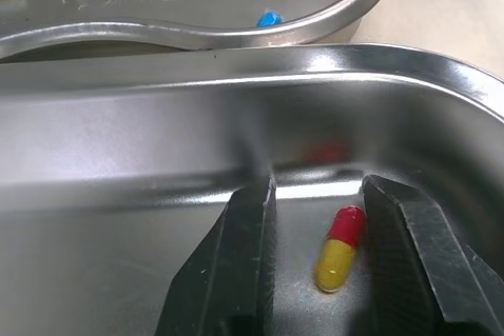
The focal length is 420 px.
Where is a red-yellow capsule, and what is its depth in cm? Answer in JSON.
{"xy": [333, 265], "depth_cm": 9.4}
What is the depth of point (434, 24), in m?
0.15
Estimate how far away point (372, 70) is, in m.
0.10
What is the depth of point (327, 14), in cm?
11.5
